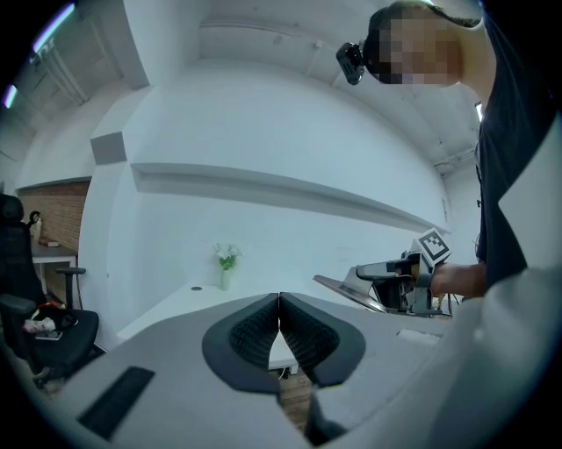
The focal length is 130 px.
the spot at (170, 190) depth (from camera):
79 centimetres
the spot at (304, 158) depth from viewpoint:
90 centimetres
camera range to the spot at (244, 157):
79 centimetres
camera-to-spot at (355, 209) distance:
117 centimetres
